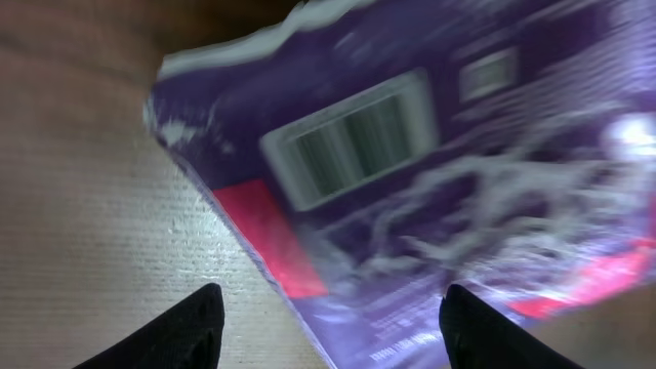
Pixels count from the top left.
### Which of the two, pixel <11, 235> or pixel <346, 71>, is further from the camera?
Pixel <11, 235>.

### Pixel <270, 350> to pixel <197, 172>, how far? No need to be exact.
14 cm.

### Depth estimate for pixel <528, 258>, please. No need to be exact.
10 cm.

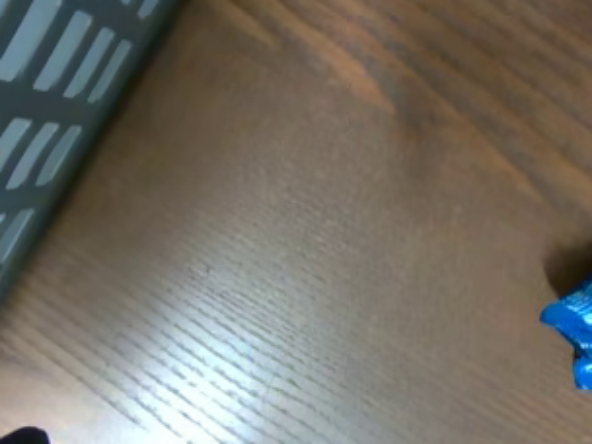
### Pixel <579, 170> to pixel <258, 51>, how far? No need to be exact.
15 cm.

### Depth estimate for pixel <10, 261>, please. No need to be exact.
27 cm.

